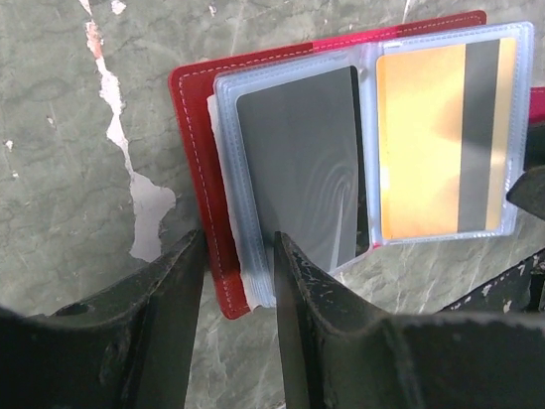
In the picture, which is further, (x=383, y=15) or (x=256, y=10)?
(x=383, y=15)

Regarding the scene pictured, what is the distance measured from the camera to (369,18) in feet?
0.527

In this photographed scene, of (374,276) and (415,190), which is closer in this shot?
(415,190)

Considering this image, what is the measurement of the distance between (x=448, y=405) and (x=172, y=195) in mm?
122

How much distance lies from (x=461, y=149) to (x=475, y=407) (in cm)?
15.2

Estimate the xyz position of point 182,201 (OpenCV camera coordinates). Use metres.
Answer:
(-0.034, -0.001, 0.144)

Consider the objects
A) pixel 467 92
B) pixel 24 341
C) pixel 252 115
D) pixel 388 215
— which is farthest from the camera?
pixel 388 215

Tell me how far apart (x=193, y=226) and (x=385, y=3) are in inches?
4.81

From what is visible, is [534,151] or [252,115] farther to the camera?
[534,151]

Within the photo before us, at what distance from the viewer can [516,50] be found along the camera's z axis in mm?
150

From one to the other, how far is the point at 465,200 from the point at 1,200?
17.6 centimetres

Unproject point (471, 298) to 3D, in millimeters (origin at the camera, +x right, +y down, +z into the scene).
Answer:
(137, 65, 275)

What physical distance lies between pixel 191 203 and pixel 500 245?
22.9 cm

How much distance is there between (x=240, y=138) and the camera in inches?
5.28

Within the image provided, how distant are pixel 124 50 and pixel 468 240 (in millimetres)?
227

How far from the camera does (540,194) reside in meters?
0.134

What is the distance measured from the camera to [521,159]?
0.167 metres

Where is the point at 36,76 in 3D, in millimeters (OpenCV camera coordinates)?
(-69, -37, 108)

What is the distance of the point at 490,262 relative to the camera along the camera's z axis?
274 mm

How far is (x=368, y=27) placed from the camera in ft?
0.531

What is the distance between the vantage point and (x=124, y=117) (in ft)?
0.407

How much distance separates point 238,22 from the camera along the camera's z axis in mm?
133

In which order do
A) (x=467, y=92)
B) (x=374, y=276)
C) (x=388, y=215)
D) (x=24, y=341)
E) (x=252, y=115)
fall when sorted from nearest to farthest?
(x=24, y=341)
(x=252, y=115)
(x=467, y=92)
(x=388, y=215)
(x=374, y=276)
